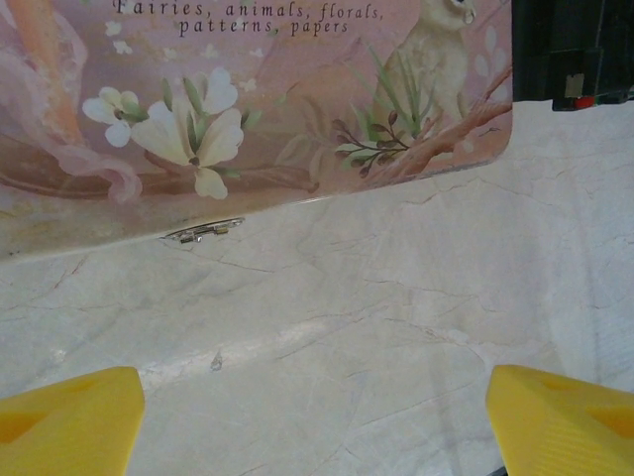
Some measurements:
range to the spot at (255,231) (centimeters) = 19.8
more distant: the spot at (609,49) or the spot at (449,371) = spot at (449,371)
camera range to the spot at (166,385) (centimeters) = 18.9
